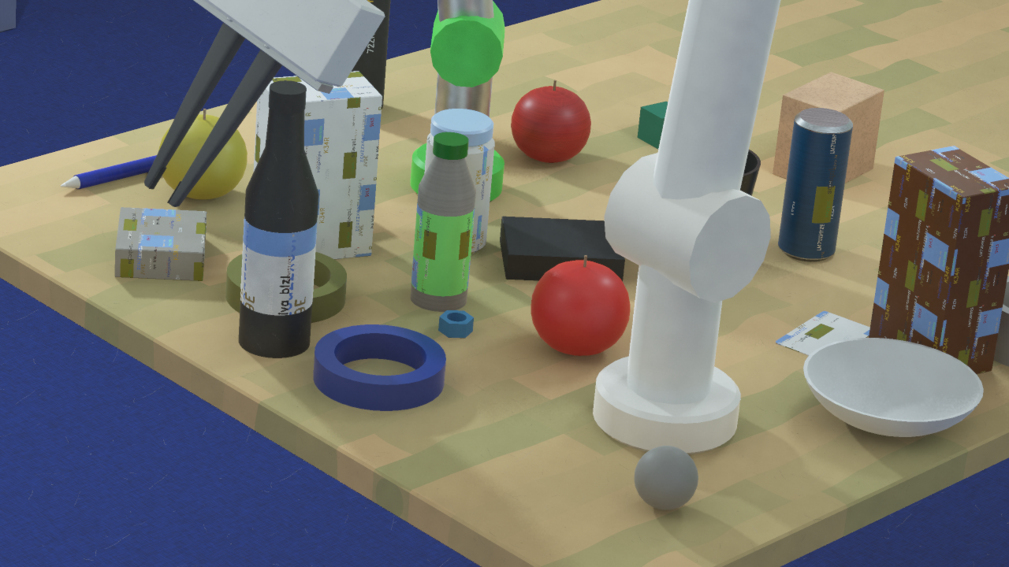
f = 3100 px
Is the nut at (456,324) or is the surface at (882,74) the farther one from the camera? The surface at (882,74) is deeper.
Tell me the distance between the camera and the surface at (744,269). I'd estimate 2.44 m.
What's the depth of the surface at (485,238) in this frame? 2.79 m or so.
Is the surface at (627,115) nearer the camera than the box at (944,256), or is it the reverse? Closer: the box at (944,256)
Let me know whether the bowl at (892,386) is farther from the camera than 4.7 m. no
